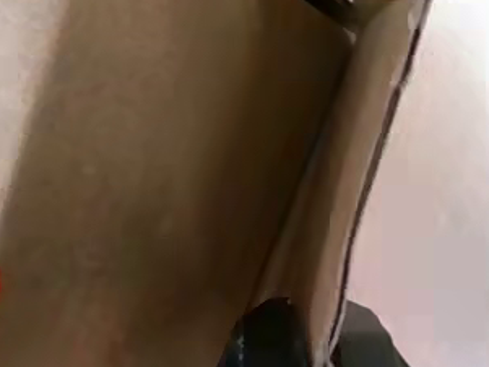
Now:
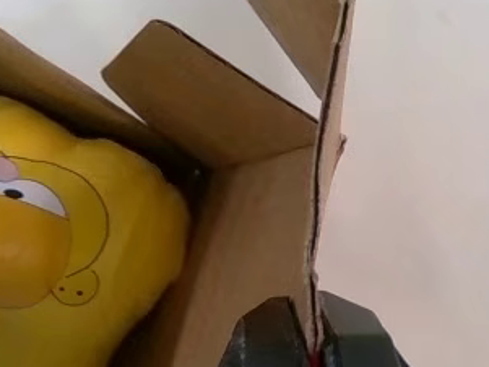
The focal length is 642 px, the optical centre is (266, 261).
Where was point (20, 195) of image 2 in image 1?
out of view
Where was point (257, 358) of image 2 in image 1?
on the gripper
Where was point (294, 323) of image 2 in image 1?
on the gripper
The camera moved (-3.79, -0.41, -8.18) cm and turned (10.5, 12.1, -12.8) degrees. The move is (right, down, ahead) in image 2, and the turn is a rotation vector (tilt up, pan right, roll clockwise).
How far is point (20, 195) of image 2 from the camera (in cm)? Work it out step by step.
Match in image 1: out of view, so can't triangulate
Depth ~ 15.8 cm
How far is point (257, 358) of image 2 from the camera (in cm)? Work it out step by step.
Match in image 1: it moves with the camera, so can't triangulate
Depth ~ 7.1 cm
